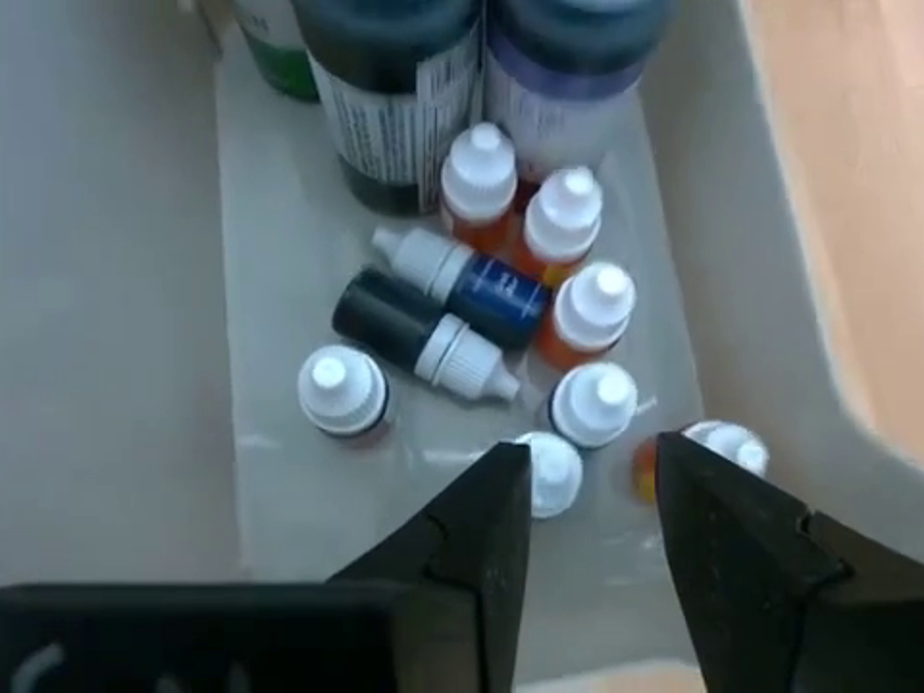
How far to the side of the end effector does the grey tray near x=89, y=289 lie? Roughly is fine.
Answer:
left: 9 cm
